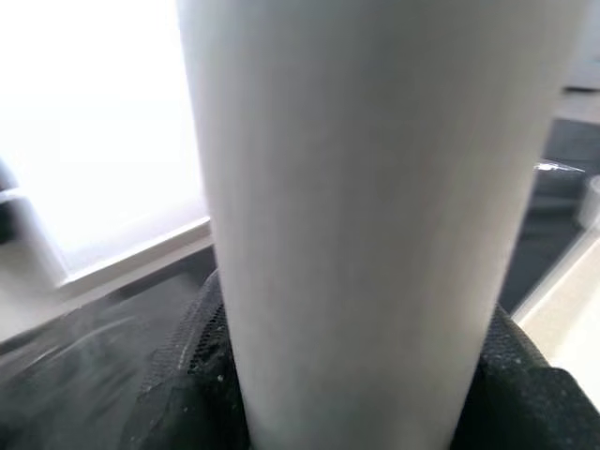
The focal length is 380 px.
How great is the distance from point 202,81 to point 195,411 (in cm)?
4.6

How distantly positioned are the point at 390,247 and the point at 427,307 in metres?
0.012

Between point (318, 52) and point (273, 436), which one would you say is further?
point (273, 436)

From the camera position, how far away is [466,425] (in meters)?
0.063

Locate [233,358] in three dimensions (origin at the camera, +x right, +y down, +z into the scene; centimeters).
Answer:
(-1.1, 2.2, 6.0)

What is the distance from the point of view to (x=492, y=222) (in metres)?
0.050

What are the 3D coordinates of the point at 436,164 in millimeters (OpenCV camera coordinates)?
(16, -7, 44)

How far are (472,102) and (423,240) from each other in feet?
0.056

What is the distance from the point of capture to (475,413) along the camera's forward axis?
0.061 metres

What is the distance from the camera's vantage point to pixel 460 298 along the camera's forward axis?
0.177 ft

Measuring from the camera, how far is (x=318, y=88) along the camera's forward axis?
41 mm

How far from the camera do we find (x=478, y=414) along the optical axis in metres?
0.061

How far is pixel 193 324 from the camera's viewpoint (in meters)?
0.066

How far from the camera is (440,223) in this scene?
4.7 centimetres

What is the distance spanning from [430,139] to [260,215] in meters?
0.023

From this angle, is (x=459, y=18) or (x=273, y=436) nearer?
(x=459, y=18)

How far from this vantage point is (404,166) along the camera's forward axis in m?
0.043

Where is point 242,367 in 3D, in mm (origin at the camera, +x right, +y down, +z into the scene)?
(-9, 22, 58)

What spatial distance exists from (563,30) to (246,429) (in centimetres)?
7.2
